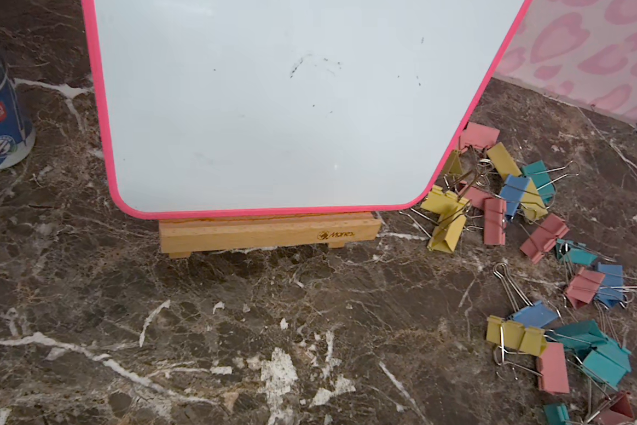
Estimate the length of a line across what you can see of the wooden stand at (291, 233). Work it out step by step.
Actual size ≈ 18.8 cm
Edges: (160, 239), (380, 230)
Apparent size = √((380 - 160)² + (239 - 230)²) = 220 px
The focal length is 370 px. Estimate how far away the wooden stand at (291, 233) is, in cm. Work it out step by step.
Distance = focal length · actual size / apparent size = 370 · 18.8 / 220 = 31.6 cm
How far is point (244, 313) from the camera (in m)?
0.33
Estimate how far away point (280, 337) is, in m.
0.33
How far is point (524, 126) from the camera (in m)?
0.54
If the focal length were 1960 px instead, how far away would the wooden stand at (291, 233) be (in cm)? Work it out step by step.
Distance = focal length · actual size / apparent size = 1960 · 18.8 / 220 = 167.5 cm
